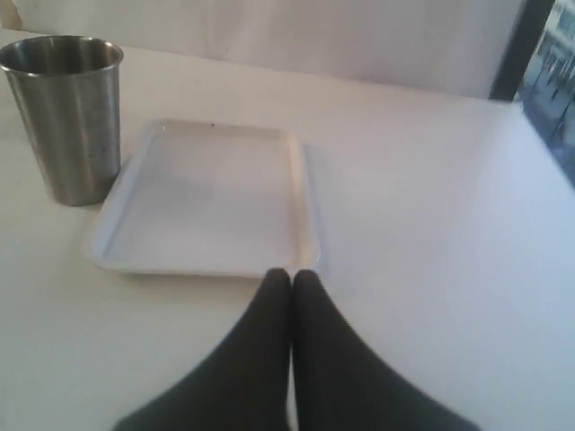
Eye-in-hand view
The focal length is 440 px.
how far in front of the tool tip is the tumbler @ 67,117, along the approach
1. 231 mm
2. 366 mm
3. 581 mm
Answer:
1.
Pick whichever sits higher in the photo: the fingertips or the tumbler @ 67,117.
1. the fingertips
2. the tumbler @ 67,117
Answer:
2.
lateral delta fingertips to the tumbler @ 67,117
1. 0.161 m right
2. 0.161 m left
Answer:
2.
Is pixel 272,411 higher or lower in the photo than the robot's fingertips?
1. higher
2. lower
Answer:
2.
